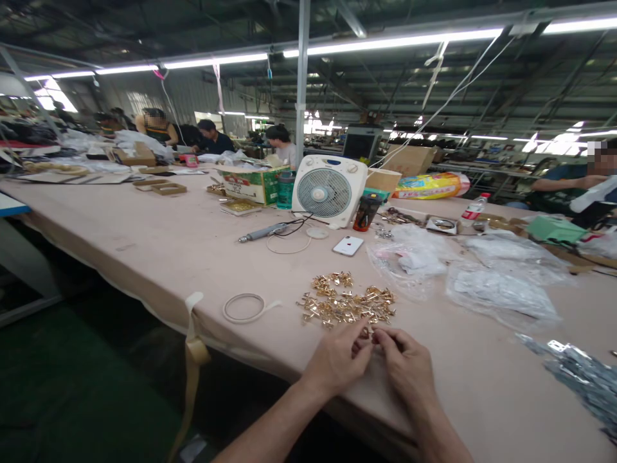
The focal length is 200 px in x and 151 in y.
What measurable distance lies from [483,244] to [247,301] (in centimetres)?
91.0

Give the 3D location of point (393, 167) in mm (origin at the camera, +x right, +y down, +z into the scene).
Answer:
(872, -880, 2040)

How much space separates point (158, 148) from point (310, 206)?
181.8 centimetres

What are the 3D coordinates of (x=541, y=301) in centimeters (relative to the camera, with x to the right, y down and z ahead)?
(59.5, 23.8, 49.9)

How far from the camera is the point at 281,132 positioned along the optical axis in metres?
2.04

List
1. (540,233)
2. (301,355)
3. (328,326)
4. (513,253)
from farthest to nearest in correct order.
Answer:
(540,233) → (513,253) → (328,326) → (301,355)

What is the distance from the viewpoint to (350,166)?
2.428 ft

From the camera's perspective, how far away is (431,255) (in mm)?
630

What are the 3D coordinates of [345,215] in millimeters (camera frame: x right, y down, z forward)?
(154, -91, 840)

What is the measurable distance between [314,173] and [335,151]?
5715mm

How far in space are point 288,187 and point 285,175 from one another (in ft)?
0.25

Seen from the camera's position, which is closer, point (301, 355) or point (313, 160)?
point (301, 355)

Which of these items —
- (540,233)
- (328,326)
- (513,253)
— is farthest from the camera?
(540,233)

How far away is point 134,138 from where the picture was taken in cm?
168.8

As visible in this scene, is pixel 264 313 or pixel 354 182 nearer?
pixel 264 313

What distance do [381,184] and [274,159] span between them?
696mm

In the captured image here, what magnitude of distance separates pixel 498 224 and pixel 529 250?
272 millimetres

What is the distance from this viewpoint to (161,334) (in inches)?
41.86

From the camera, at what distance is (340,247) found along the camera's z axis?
72.1cm

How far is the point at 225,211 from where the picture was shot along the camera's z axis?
3.140ft

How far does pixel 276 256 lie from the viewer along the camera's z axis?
0.64 meters

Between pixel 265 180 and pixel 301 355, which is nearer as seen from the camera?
pixel 301 355

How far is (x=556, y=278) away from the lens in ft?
2.11
